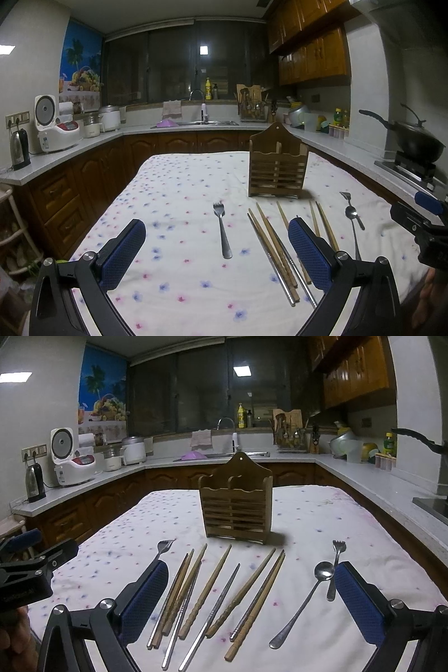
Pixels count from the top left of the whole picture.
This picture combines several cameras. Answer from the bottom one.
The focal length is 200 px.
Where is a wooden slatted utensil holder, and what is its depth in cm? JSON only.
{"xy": [236, 506], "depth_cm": 40.6}
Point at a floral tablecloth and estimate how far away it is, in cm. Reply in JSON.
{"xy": [310, 515], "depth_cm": 54.2}
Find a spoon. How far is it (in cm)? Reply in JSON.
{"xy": [305, 600], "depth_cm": 25.5}
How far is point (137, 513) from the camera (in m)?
0.601
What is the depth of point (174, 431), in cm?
212.5
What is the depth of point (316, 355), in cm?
144.2
